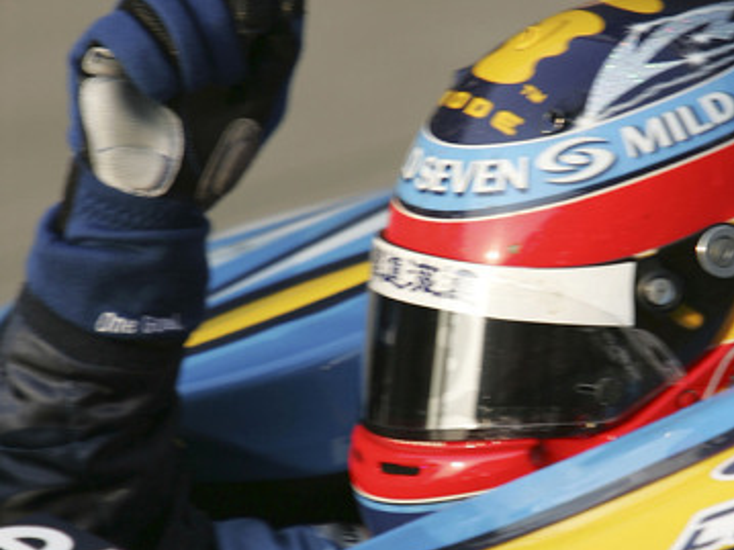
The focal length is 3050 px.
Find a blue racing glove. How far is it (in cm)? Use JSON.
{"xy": [162, 146], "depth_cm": 158.3}
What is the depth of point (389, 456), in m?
1.53
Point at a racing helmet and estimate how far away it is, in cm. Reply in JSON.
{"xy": [632, 232], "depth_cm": 147.5}
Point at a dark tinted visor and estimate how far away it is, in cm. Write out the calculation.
Pixel: (499, 373)
Edges: (364, 373), (675, 377)
Span in pixels = √((675 - 364)² + (377 - 373)²) = 311 px
Physical span ≈ 15.1 cm
Depth = focal length × physical span / span in pixels = 3050 × 15.1 / 311 = 148.1 cm
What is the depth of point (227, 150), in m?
1.61
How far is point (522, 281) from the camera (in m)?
1.47
